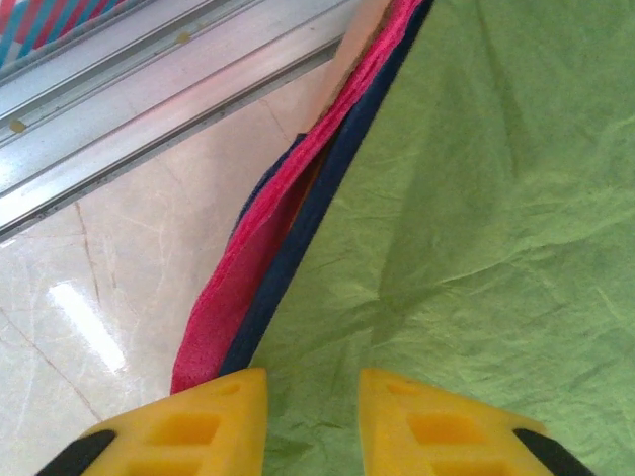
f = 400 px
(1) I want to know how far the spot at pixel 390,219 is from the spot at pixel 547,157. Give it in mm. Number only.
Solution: 35
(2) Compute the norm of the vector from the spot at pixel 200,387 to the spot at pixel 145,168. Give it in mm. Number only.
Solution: 77
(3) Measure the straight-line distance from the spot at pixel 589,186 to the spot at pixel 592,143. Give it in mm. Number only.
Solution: 9
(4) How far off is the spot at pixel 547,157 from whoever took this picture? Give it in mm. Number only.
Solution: 82
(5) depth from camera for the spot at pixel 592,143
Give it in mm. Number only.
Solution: 83
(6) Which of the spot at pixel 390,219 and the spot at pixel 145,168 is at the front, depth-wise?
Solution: spot at pixel 390,219
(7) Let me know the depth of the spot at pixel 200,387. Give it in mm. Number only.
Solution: 79
